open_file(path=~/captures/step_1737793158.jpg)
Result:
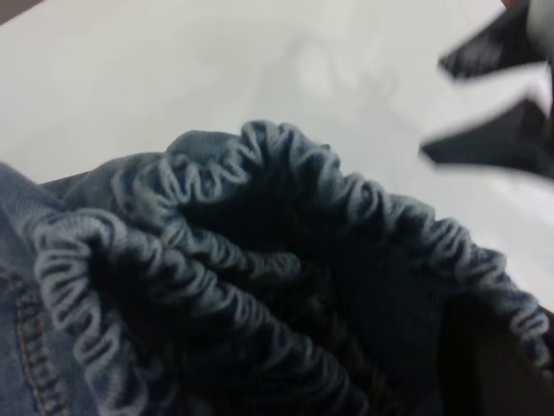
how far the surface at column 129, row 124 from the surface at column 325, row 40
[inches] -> 8
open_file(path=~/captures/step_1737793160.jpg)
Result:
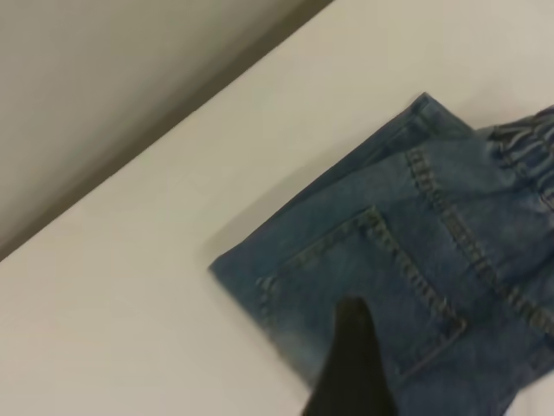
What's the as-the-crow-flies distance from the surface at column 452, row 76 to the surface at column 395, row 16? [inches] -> 3
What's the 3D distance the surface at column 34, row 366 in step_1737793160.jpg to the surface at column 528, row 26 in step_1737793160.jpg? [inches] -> 19
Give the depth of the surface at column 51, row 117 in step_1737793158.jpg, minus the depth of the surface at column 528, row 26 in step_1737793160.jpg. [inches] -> -4
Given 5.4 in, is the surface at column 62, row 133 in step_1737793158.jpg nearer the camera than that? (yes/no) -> no
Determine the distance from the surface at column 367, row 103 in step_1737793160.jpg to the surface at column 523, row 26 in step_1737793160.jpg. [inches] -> 6
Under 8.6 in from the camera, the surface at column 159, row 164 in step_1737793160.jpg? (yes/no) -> no
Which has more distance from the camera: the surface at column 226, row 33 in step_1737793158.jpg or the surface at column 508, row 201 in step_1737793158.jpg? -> surface at column 508, row 201 in step_1737793158.jpg
